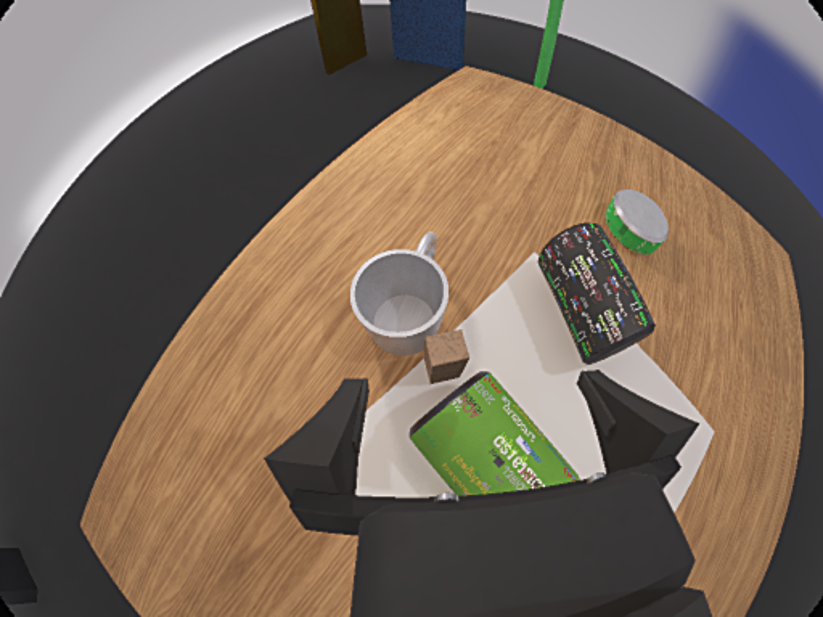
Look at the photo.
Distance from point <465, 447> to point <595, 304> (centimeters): 15 cm
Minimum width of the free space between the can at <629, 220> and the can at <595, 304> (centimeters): 7 cm
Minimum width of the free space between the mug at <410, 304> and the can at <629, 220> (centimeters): 22 cm
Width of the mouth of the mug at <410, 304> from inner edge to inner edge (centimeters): 7 cm
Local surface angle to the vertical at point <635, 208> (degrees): 90°
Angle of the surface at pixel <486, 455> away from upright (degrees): 78°
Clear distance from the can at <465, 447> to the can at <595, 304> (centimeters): 7 cm
